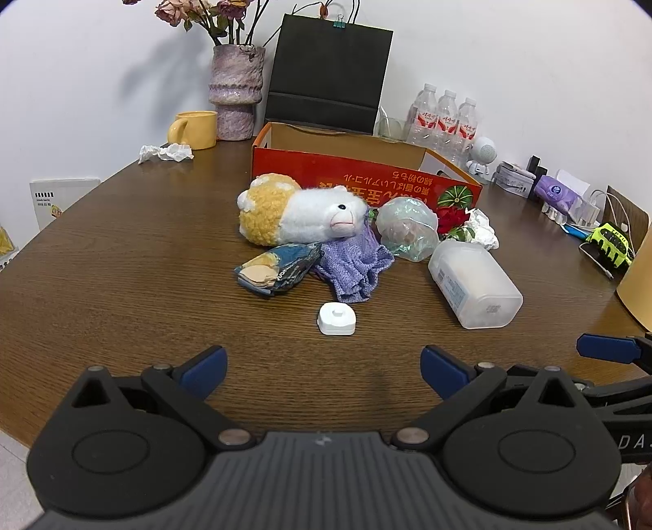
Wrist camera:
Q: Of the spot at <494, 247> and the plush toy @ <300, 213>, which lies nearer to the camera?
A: the plush toy @ <300, 213>
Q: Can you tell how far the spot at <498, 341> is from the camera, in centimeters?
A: roughly 23.7cm
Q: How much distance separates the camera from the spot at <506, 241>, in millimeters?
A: roughly 436mm
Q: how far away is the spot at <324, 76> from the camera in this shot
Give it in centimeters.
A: roughly 58.1cm
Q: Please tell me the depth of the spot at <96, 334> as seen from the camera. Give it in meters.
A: roughly 0.175m
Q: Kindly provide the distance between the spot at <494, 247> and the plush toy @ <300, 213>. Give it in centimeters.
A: roughly 27.7cm
